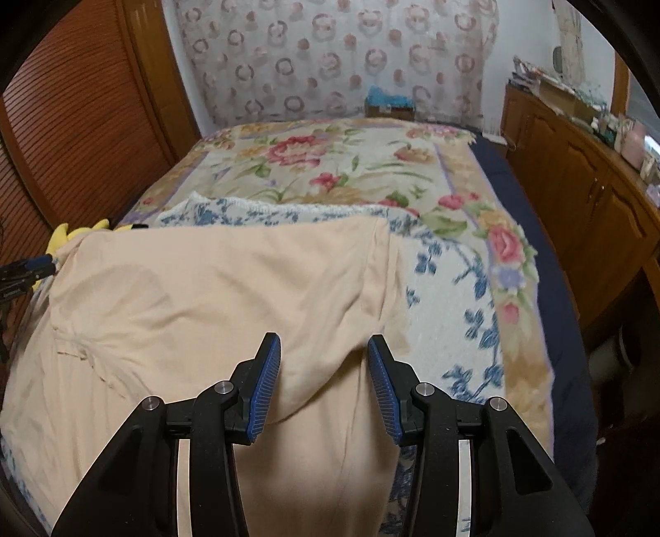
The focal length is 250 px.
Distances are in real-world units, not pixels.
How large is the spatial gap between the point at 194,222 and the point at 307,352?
0.626 metres

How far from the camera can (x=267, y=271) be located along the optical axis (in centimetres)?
18.5

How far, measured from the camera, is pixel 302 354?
12.9cm

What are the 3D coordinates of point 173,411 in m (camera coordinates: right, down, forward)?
(-0.051, 0.047, 0.066)

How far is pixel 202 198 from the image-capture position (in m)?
0.763

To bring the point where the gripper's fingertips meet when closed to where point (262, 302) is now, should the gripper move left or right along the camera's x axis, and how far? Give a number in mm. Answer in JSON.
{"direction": "left", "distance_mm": 42}

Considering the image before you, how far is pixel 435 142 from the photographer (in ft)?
2.838

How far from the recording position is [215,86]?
1.500m

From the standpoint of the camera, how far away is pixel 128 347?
0.155 m

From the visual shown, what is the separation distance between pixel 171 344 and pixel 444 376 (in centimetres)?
18.1

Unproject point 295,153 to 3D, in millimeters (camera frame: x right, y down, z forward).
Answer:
(-111, -467, 910)

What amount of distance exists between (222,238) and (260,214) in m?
0.468

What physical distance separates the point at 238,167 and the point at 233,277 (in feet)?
2.864

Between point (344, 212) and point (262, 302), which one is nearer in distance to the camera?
point (262, 302)

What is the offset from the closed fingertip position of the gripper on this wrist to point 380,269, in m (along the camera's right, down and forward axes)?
(0.036, -0.039, 0.035)

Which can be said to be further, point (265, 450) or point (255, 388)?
point (265, 450)

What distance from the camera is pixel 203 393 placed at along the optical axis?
0.071 meters

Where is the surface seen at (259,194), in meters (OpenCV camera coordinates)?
(-0.197, -0.241, 0.740)

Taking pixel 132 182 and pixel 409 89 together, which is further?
pixel 409 89

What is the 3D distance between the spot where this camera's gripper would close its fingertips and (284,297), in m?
0.052

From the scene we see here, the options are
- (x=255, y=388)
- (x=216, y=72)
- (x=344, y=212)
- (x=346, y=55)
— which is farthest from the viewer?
(x=216, y=72)

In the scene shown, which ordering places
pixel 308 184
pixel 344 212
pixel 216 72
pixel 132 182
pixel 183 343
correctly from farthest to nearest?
pixel 216 72 > pixel 132 182 > pixel 308 184 > pixel 344 212 > pixel 183 343

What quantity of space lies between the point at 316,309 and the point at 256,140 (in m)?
1.160

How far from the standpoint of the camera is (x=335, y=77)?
1.394m

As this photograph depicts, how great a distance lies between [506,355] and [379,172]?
625 mm

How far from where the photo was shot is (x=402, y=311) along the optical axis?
0.155 meters

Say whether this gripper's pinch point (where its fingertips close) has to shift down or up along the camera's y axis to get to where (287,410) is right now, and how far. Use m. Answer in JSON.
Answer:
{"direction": "down", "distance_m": 0.034}
